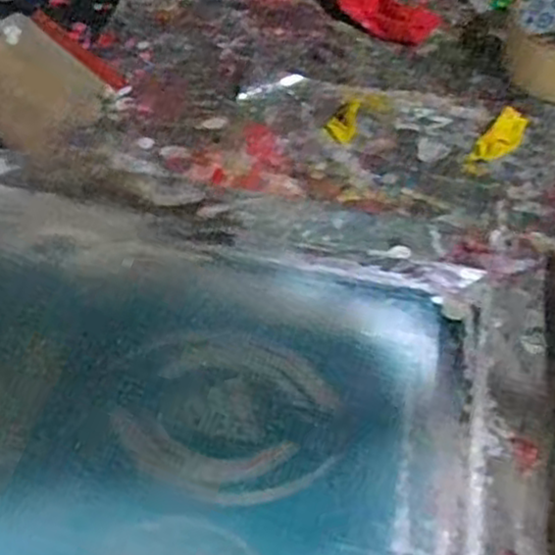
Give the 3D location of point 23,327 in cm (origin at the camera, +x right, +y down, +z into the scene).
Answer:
(-15.9, 3.0, 48.0)

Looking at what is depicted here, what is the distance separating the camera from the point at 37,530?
418 millimetres

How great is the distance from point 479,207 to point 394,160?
6.6 centimetres

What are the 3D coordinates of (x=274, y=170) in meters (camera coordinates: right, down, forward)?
(-0.003, -0.077, 0.542)

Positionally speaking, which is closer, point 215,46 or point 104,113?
point 104,113

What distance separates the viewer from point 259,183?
0.53 m

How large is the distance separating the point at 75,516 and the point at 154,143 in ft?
0.85

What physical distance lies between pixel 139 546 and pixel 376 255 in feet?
0.67

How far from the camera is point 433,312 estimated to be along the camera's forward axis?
0.48 metres

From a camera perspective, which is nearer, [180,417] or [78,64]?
[180,417]

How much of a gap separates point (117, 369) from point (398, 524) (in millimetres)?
177

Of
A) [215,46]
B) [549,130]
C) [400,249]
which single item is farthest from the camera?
[215,46]

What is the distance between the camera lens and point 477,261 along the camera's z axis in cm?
45.8

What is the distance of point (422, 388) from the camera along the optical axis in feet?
1.51

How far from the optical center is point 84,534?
0.42 meters

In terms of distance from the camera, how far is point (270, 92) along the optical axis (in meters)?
0.57

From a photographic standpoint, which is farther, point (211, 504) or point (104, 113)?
point (104, 113)

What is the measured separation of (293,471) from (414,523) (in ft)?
0.22

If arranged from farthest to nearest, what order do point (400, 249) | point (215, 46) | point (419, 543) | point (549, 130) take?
point (215, 46)
point (549, 130)
point (400, 249)
point (419, 543)

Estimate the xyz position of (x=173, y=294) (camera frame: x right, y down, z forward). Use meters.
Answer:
(-0.066, 0.009, 0.490)

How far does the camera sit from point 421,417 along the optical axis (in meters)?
0.45

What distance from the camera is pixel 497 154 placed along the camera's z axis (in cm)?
54.2

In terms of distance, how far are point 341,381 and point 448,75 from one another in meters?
0.27
